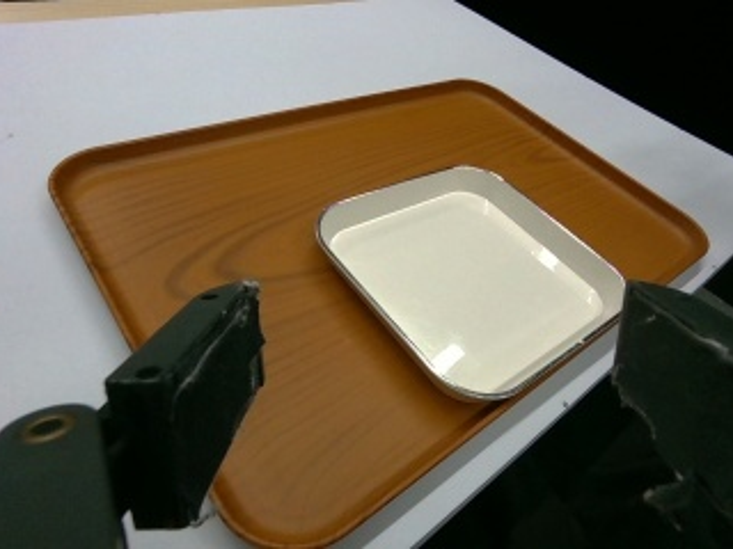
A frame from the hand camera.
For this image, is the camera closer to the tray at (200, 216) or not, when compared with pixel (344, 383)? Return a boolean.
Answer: false
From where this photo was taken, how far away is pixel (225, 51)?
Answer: Its depth is about 45.8 cm.
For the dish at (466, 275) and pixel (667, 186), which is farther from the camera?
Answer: Pixel (667, 186) lies farther out.
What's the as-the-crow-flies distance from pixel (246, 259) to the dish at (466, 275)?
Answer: About 13.1 cm, straight-line.
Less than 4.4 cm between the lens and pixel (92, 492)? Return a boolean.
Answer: false
